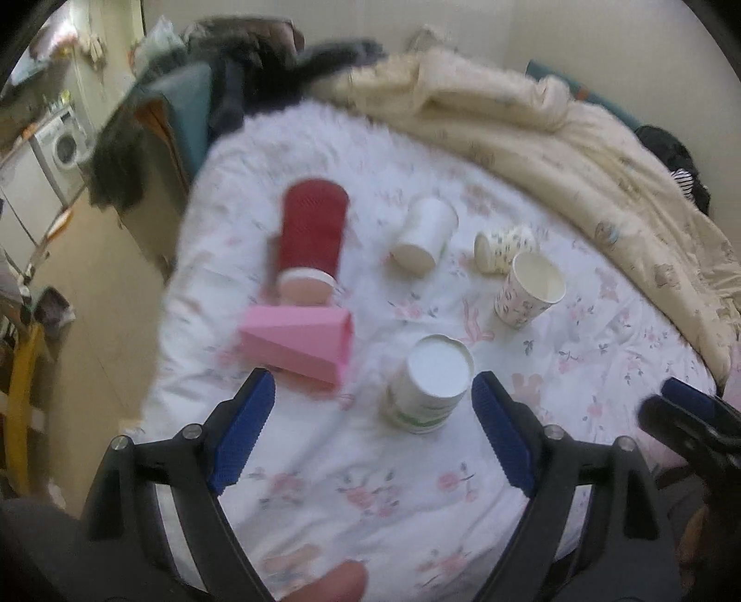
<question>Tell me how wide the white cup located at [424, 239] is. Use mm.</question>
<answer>~56 mm</answer>
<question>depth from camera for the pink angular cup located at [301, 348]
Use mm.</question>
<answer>~224 mm</answer>
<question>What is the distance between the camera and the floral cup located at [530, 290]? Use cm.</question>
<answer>~27.4 cm</answer>
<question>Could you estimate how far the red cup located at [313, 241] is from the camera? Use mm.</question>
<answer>~287 mm</answer>
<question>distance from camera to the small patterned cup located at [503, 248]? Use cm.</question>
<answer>~32.2 cm</answer>
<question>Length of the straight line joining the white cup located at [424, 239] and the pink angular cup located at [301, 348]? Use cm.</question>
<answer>~17.7 cm</answer>
